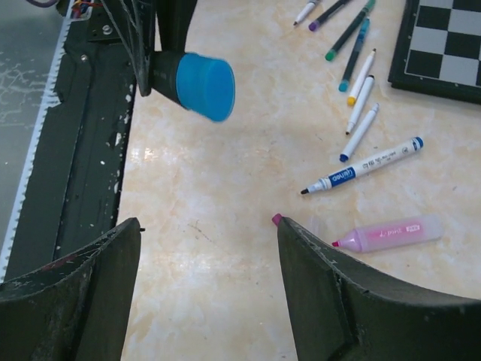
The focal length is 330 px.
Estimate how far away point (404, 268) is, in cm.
31.0
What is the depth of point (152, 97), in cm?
42.6
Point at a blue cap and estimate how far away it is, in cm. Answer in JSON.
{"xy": [204, 80], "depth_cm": 13.0}
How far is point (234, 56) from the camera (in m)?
0.433
